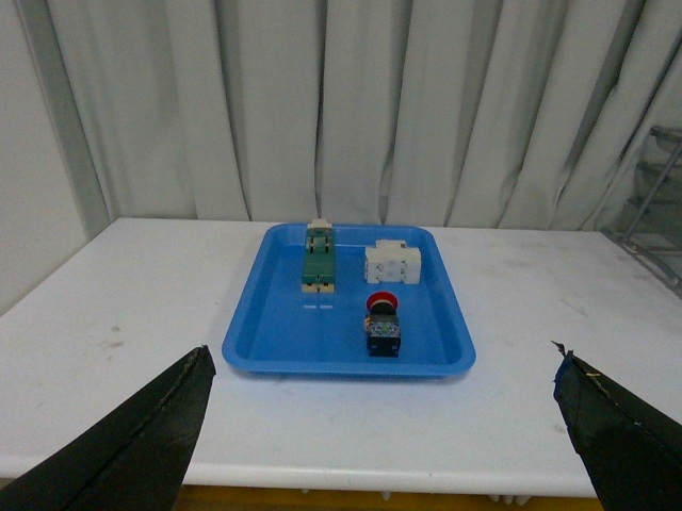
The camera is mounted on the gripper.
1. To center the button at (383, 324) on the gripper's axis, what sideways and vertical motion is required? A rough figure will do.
Right by 4 centimetres and down by 23 centimetres.
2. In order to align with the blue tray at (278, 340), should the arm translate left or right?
Left.
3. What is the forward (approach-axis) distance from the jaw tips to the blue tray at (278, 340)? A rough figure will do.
About 31 centimetres.
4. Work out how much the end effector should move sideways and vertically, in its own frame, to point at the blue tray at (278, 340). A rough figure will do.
Left by 8 centimetres and down by 26 centimetres.
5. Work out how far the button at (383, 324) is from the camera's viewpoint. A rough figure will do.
About 47 centimetres.
